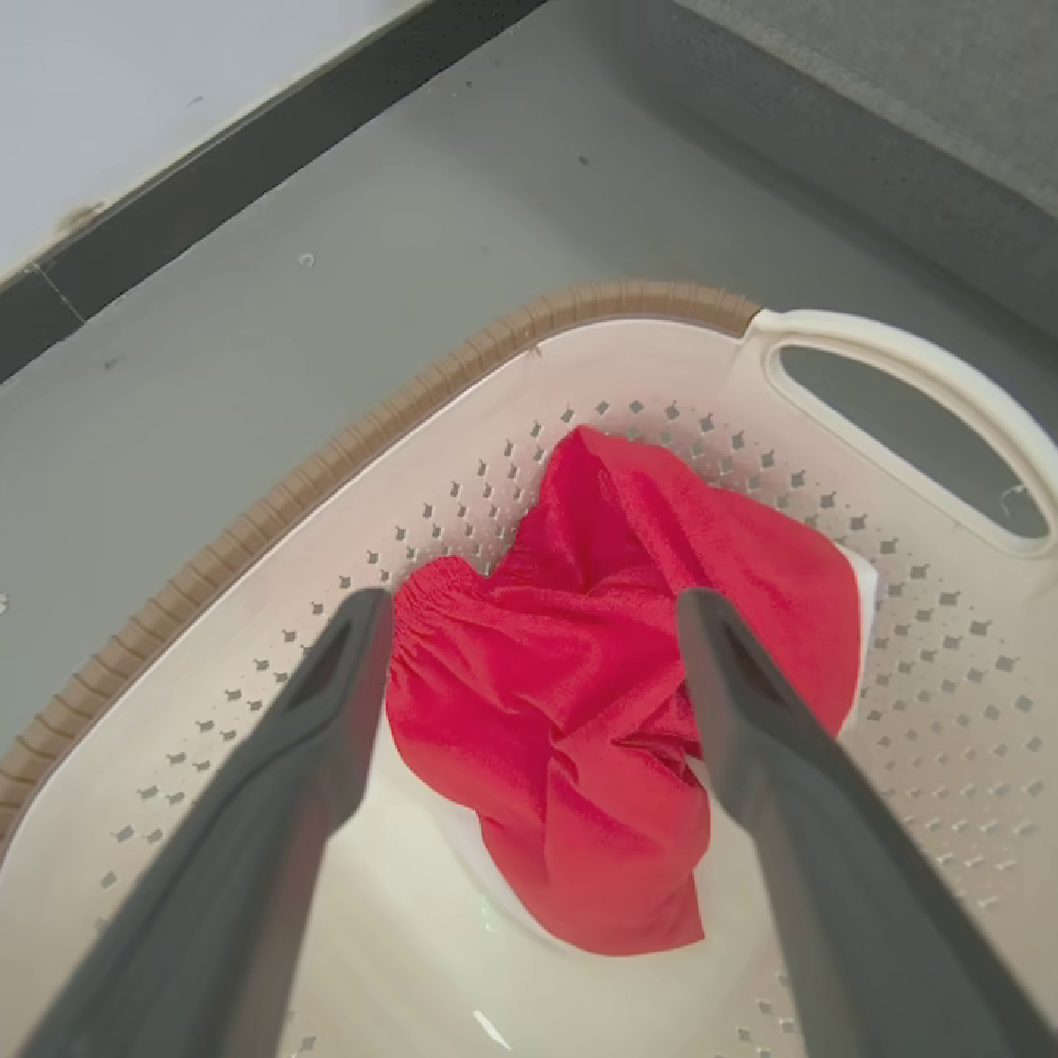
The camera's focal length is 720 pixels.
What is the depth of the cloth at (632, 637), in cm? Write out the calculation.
True size ~ 15.7 cm
Edge pixels: (490, 853), (728, 492)
Size in the image = sqrt((728 - 490)**2 + (853 - 492)**2) = 432 px
Depth = focal length * true size / size in the image = 720 * 15.7 / 432 = 26.2 cm
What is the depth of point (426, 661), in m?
0.254
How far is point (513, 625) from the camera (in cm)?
24.0
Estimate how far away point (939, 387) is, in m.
0.193
